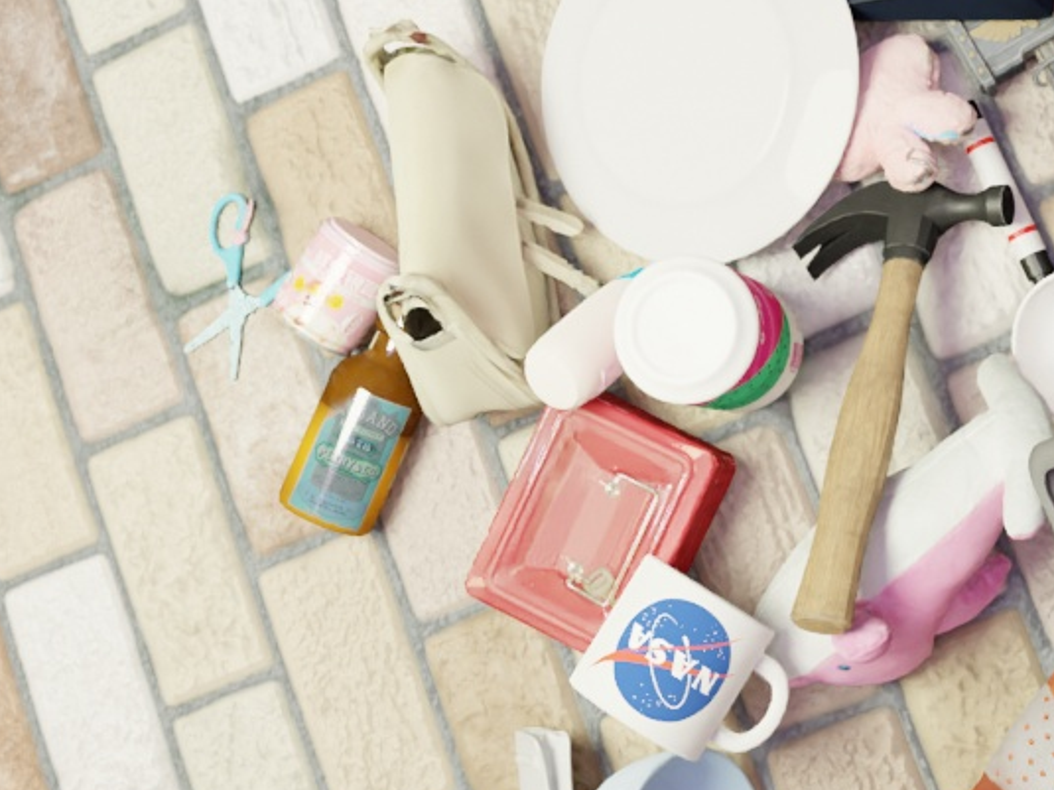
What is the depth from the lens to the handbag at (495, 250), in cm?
117.3
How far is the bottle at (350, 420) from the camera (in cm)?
123.3
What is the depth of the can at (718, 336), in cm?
112.7
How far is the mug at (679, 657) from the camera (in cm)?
109.1
